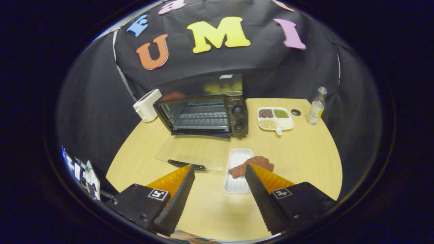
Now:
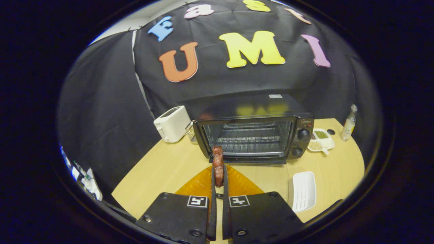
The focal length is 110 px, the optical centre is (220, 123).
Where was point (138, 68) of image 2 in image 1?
[119, 61]
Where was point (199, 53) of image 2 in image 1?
[169, 43]
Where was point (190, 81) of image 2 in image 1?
[163, 67]
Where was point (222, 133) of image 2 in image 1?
[185, 110]
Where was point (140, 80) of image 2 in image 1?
[122, 71]
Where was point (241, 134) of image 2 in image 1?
[199, 110]
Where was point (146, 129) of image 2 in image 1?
[130, 112]
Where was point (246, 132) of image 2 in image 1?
[203, 109]
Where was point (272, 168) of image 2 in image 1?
[220, 141]
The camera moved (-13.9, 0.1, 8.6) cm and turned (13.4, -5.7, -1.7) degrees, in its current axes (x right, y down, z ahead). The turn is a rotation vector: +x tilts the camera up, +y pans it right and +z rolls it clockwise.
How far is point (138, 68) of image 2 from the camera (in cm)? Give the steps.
Match in image 1: (119, 61)
Lens distortion: too large to triangulate
Depth: about 63.1 cm
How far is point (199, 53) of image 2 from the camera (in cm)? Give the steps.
Match in image 1: (169, 43)
Lens distortion: too large to triangulate
Depth: about 54.1 cm
